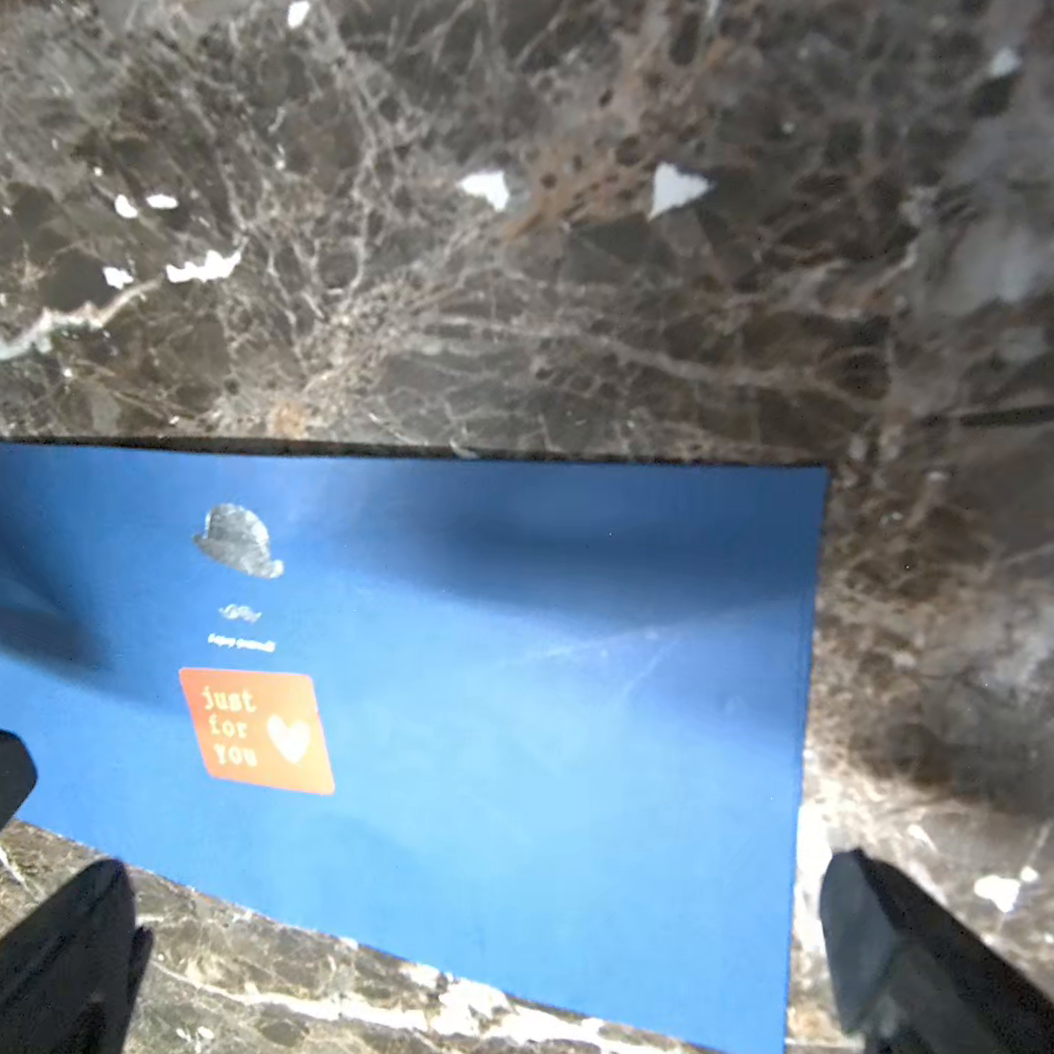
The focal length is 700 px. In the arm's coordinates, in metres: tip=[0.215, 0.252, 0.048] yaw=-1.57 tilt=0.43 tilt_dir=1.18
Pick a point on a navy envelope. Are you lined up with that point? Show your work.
Navy envelope: pixel (463, 655)
Going straight down, the gripper lands at: (566, 718)
Error right in the picture ≈ -0.020 m
Error up in the picture ≈ 0.008 m
Picture right, in the arm's axes = (cos(yaw), sin(yaw)) = (cos(-1.57), sin(-1.57)) = (0.001, -1.000)
Picture up, in the arm's axes = (-sin(yaw), cos(yaw)) = (1.000, 0.001)
Move = error right · picture right + error up · picture up = -0.020 · (0.001, -1.000) + 0.008 · (1.000, 0.001) = (0.008, 0.020) m
Target = tip + move = (0.215, 0.252) + (0.008, 0.020) = (0.223, 0.272) m
Distance to move = √(0.008² + 0.020²) = 0.022 m
Lined up (within 0.02 m)? 0.022 ≥ 0.02, so no
